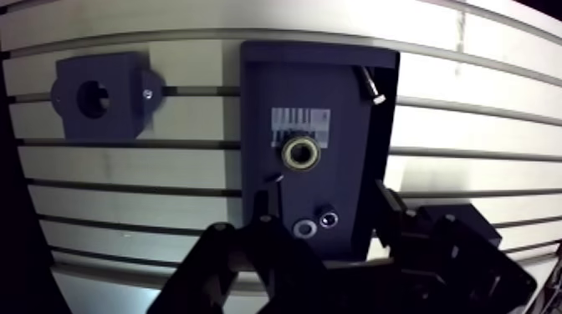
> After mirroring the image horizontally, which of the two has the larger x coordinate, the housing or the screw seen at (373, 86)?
the housing
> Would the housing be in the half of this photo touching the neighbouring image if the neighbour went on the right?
no
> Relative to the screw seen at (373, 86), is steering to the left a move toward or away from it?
away from
